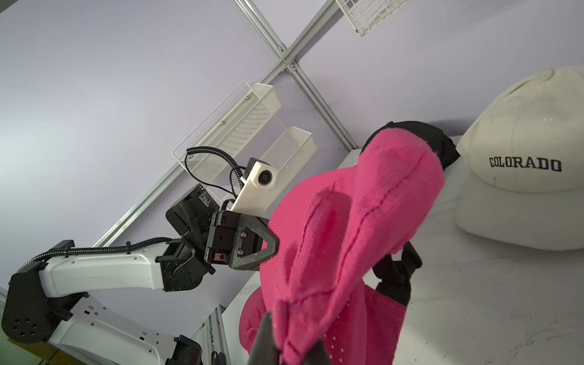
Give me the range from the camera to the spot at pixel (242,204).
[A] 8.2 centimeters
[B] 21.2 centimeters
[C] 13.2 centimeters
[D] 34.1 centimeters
[D]
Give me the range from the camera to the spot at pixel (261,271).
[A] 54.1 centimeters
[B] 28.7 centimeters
[B]
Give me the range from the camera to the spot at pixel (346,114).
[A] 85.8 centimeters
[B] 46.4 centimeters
[A]
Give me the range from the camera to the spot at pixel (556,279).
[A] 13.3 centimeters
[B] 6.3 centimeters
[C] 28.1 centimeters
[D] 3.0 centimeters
[C]
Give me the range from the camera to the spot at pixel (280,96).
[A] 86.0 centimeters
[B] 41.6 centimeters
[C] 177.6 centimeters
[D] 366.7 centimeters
[A]
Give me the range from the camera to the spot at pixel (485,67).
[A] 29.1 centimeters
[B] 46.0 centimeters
[B]
